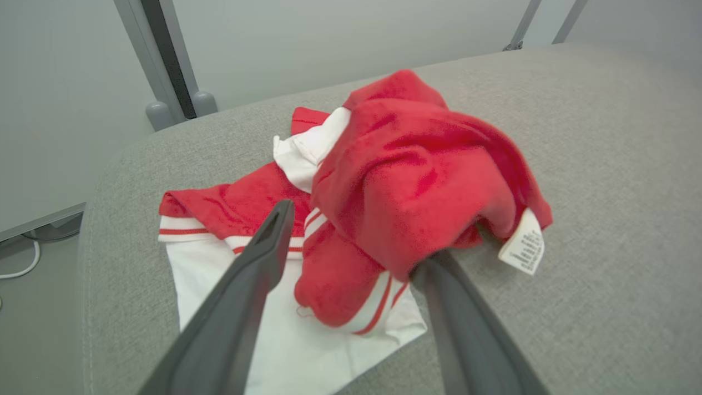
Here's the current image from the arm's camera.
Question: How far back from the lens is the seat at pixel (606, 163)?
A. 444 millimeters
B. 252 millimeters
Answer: B

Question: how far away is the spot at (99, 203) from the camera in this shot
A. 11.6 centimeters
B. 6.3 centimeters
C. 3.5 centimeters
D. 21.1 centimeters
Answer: D

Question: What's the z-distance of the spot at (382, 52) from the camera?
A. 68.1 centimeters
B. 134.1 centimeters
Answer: A

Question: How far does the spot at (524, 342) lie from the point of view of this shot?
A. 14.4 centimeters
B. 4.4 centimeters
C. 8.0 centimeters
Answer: A

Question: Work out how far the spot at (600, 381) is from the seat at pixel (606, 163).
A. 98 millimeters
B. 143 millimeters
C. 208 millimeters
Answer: C

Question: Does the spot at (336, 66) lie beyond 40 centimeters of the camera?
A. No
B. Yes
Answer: B

